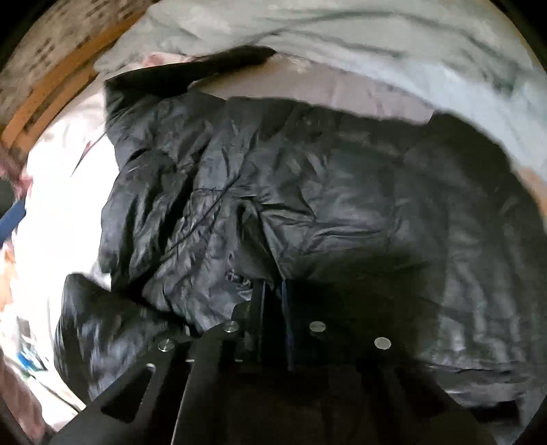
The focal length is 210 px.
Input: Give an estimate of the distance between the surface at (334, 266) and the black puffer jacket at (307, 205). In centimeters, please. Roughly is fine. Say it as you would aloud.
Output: four centimetres
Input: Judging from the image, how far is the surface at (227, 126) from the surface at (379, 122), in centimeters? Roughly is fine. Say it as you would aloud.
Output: fourteen centimetres
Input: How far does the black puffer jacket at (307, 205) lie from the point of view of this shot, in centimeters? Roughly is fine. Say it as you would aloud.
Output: thirteen centimetres
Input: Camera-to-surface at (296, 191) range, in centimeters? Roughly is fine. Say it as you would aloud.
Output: fourteen centimetres
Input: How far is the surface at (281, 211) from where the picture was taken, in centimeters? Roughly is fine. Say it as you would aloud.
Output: thirteen centimetres
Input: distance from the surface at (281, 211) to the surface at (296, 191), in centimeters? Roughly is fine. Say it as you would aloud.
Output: two centimetres
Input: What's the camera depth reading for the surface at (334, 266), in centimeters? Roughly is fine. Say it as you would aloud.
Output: twelve centimetres
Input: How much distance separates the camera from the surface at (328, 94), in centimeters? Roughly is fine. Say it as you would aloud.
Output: twenty-three centimetres
